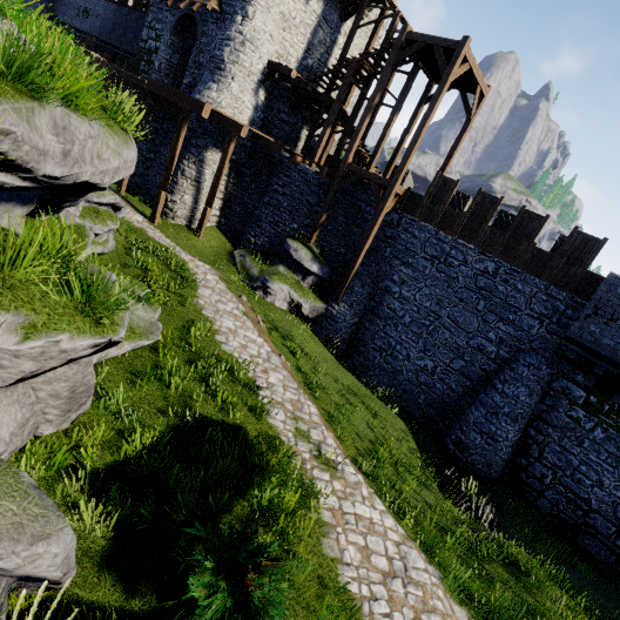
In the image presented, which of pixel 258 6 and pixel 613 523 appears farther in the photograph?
pixel 258 6

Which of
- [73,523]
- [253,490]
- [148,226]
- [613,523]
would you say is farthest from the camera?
[148,226]

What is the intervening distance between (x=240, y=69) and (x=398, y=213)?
1092 cm

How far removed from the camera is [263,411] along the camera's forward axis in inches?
334

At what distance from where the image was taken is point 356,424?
39.3 ft

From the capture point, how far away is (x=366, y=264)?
59.8ft

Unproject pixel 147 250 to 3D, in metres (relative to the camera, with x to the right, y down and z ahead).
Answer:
(-5.84, -2.13, 13.94)

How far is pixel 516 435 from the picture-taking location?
45.5ft

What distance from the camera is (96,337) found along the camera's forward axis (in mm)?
4996

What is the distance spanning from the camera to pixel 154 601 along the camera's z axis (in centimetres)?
443

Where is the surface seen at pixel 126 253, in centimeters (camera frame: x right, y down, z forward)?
(-621, -192, 1315)

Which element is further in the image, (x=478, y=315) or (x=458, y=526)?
(x=478, y=315)

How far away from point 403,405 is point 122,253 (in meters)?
13.3

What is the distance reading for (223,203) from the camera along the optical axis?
21.7 meters

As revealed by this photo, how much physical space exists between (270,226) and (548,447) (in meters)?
16.3

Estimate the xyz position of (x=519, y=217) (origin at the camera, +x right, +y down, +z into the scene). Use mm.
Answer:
(8316, -3645, 14510)

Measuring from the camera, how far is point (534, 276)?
1424 cm

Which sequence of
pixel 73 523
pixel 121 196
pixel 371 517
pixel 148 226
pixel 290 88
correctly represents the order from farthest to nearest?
pixel 290 88 > pixel 121 196 > pixel 148 226 > pixel 371 517 > pixel 73 523

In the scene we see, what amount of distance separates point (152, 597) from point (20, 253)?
14.2ft

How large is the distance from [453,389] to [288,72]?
1724 centimetres

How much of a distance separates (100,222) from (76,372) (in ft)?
23.7

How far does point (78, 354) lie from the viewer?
16.2 feet

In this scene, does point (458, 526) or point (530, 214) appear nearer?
point (458, 526)
